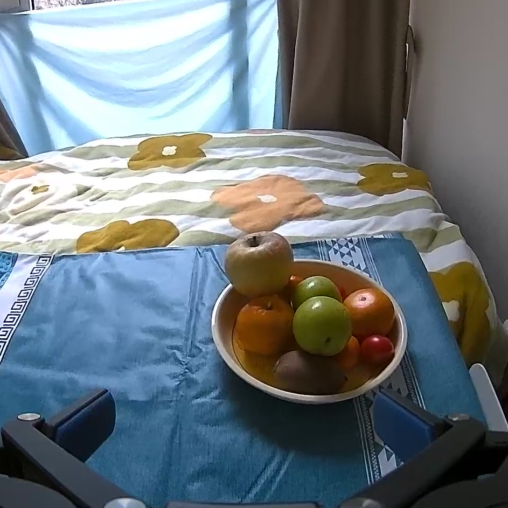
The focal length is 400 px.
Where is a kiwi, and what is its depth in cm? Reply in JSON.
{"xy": [309, 371], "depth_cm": 35.2}
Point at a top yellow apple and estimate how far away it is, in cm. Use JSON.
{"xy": [259, 264], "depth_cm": 40.2}
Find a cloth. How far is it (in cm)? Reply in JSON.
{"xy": [139, 343], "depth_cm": 43.6}
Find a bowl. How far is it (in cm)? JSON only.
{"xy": [223, 338], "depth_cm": 40.1}
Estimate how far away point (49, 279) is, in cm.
53.0
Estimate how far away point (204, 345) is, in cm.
42.9
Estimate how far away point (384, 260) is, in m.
0.528
